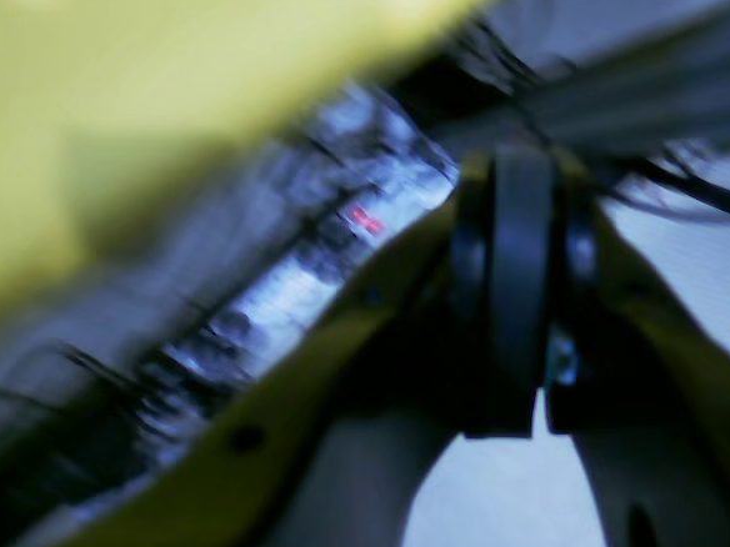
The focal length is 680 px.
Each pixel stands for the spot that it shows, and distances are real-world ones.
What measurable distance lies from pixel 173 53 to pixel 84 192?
0.163 feet

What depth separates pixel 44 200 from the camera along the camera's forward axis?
22.4 centimetres

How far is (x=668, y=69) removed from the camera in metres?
0.34

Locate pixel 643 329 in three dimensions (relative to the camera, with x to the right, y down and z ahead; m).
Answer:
(0.032, 0.007, 0.075)

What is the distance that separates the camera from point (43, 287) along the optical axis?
229mm

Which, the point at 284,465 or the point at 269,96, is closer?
the point at 284,465

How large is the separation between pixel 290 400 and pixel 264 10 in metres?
0.18

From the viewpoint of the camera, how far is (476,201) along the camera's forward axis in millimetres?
96

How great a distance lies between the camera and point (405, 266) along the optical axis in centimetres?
9.7

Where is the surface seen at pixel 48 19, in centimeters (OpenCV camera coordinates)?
(-9.0, -7.5, 21.6)

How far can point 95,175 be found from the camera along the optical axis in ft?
0.73

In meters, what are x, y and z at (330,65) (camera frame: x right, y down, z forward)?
(-0.010, -0.068, 0.226)

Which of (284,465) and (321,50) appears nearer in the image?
(284,465)

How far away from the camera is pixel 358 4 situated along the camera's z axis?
0.22 m

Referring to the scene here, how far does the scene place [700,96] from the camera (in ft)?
1.08

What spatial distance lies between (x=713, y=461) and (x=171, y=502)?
0.155 feet

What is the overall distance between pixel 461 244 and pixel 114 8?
0.17 meters

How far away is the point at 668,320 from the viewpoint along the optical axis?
7.6 centimetres

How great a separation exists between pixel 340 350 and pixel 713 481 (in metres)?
0.04
